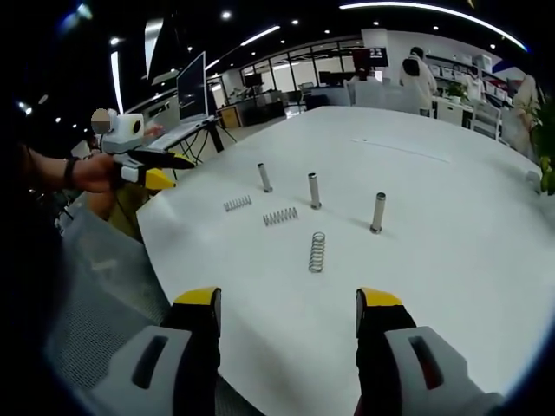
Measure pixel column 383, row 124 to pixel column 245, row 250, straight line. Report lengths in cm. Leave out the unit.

68.6

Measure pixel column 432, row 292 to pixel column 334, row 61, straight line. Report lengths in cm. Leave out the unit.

671.7

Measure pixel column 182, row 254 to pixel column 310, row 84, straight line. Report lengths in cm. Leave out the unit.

625.6

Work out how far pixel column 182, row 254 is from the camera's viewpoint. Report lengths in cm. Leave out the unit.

26.5

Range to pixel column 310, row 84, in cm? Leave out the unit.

484.2

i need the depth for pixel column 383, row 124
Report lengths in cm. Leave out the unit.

59.1

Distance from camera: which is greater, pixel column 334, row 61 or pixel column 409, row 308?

pixel column 334, row 61

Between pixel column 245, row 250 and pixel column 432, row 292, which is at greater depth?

pixel column 245, row 250

